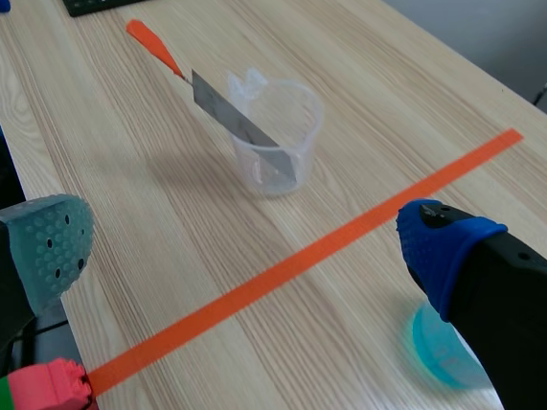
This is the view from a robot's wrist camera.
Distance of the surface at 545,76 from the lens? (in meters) About 0.908 m.
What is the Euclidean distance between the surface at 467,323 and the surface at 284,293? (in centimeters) Roughly 26.0 cm in a straight line.
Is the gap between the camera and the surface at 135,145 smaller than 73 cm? yes
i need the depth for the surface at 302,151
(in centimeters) Depth: 32.6 cm.
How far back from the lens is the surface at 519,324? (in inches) About 2.8 in from the camera.
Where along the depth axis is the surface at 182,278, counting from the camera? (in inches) About 13.6 in.
